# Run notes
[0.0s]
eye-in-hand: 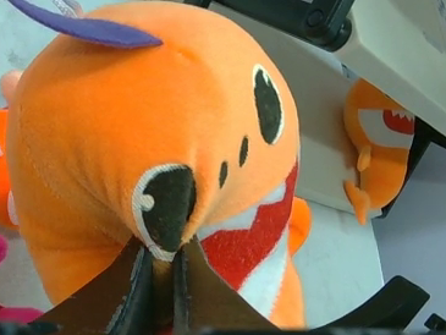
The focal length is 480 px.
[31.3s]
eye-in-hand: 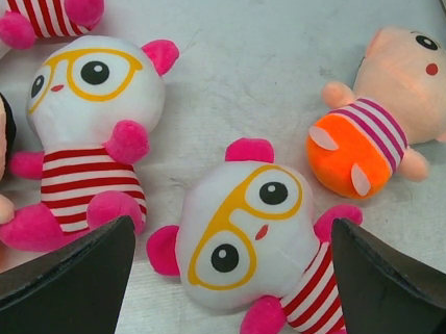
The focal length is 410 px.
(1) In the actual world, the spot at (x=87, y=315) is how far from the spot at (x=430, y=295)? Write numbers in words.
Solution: Three inches
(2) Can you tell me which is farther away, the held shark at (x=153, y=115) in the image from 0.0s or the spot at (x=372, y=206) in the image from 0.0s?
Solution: The spot at (x=372, y=206) in the image from 0.0s
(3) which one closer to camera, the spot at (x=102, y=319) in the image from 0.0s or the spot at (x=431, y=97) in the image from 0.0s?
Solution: The spot at (x=102, y=319) in the image from 0.0s
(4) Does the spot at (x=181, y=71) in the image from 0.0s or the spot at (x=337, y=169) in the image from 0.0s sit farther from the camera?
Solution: The spot at (x=337, y=169) in the image from 0.0s
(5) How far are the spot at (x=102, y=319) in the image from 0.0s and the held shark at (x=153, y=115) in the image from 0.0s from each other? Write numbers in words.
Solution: Two inches
